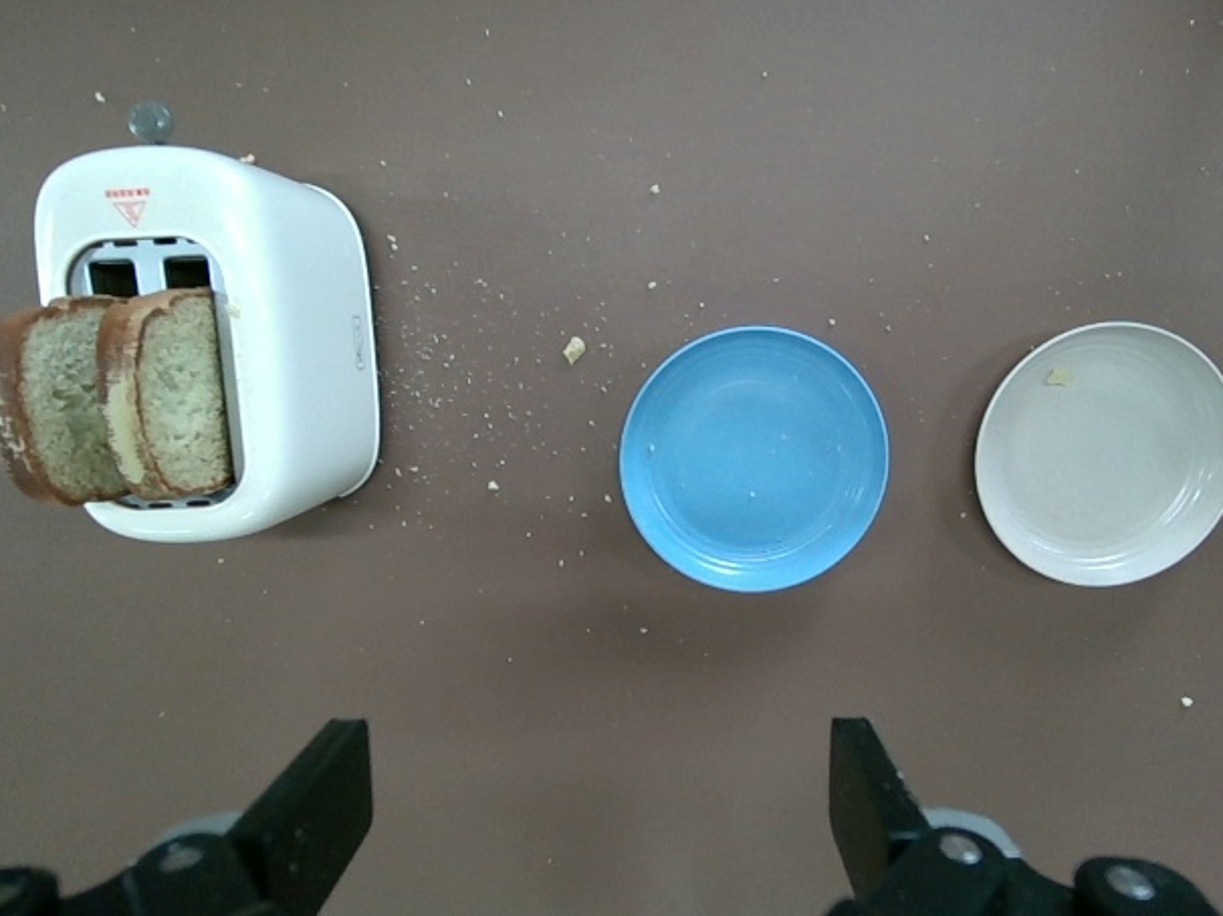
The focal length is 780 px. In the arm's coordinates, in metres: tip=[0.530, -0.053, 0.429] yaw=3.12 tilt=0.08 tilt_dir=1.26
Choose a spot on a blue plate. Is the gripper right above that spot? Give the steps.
Blue plate: pixel (755, 436)
Going straight down, the gripper lands at: (651, 431)
Error right in the picture ≈ 0.078 m
Error up in the picture ≈ -0.006 m
Picture right, in the arm's axes = (cos(yaw), sin(yaw)) = (cos(3.12), sin(3.12)) = (-1.000, 0.022)
Picture up, in the arm's axes = (-sin(yaw), cos(yaw)) = (-0.022, -1.000)
Move = error right * picture right + error up * picture up = 0.078 * (-1.000, 0.022) + (-0.006) * (-0.022, -1.000) = (-0.078, 0.008) m
Goal = tip + move = (0.530, -0.053) + (-0.078, 0.008) = (0.452, -0.045) m
Distance to move = sqrt((-0.078)^2 + 0.008^2) = 0.078 m
Lined up (within 0.02 m)? 0.078 >= 0.02, so no
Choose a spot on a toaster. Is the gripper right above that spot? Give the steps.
Toaster: pixel (132, 218)
Going straight down, the gripper lands at: (651, 431)
Error right in the picture ≈ -0.273 m
Error up in the picture ≈ 0.144 m
Picture right, in the arm's axes = (cos(yaw), sin(yaw)) = (cos(3.12), sin(3.12)) = (-1.000, 0.022)
Picture up, in the arm's axes = (-sin(yaw), cos(yaw)) = (-0.022, -1.000)
Move = error right * picture right + error up * picture up = -0.273 * (-1.000, 0.022) + 0.144 * (-0.022, -1.000) = (0.270, -0.150) m
Goal = tip + move = (0.530, -0.053) + (0.270, -0.150) = (0.800, -0.203) m
Distance to move = sqrt(0.270^2 + (-0.150)^2) = 0.309 m
Lined up (within 0.02 m)? 0.309 >= 0.02, so no
